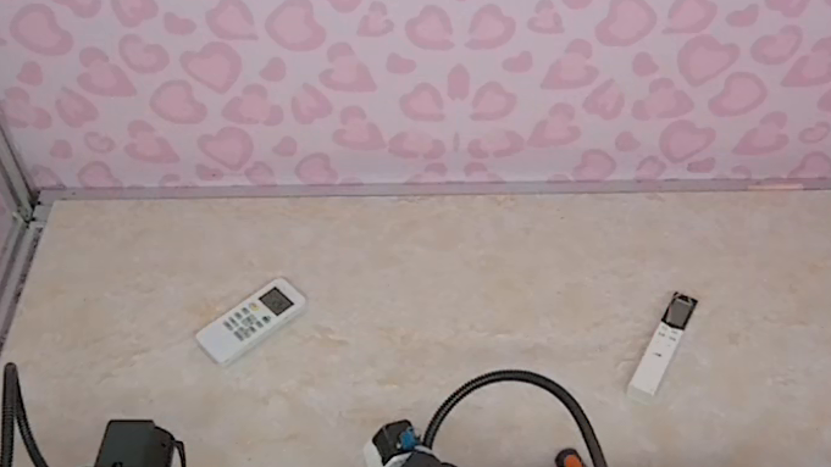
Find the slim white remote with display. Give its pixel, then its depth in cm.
(668, 333), 106.0 cm
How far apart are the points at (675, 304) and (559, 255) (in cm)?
15.7
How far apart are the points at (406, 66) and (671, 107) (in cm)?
34.8
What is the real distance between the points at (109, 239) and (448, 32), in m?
0.51
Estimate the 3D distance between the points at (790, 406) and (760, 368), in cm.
5.3
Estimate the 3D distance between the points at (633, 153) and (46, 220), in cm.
78.8
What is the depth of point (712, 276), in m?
1.14
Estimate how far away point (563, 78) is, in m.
1.13
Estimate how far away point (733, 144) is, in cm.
122.6
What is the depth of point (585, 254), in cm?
116.1
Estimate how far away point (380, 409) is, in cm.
101.7
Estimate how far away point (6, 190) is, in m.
1.21
